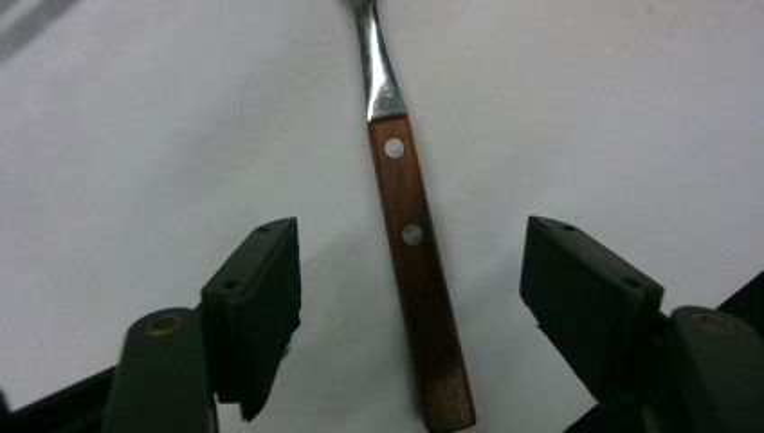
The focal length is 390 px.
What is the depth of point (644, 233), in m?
0.125
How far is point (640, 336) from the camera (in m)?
0.065
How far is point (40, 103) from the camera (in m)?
0.129
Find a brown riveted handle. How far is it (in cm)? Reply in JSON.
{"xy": [422, 293], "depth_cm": 11.8}
